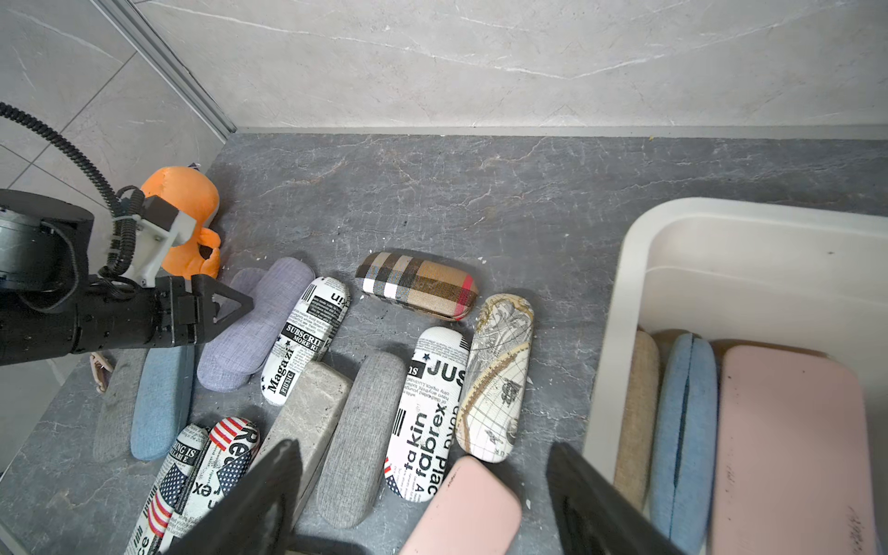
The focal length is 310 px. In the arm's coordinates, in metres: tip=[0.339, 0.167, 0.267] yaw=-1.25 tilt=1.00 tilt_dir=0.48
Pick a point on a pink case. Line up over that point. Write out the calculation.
Pink case: pixel (793, 488)
Where the gripper would land: (487, 463)
Offset right in the picture ≈ 0.196 m
Offset up in the picture ≈ -0.012 m
Picture right, in the arm's axes = (cos(yaw), sin(yaw)) = (cos(-1.25), sin(-1.25)) = (0.315, -0.949)
Picture up, in the arm's axes = (-sin(yaw), cos(yaw)) = (0.949, 0.315)
Move = offset right * picture right + offset up * picture up = 0.196 * (0.315, -0.949) + (-0.012) * (0.949, 0.315) = (0.050, -0.190) m
New position = tip + move = (0.339, 0.167) + (0.050, -0.190) = (0.389, -0.023) m
Distance to move = sqrt(0.050^2 + (-0.190)^2) = 0.196 m
Lined up before the move (within 0.02 m)? 0.196 >= 0.02, so no
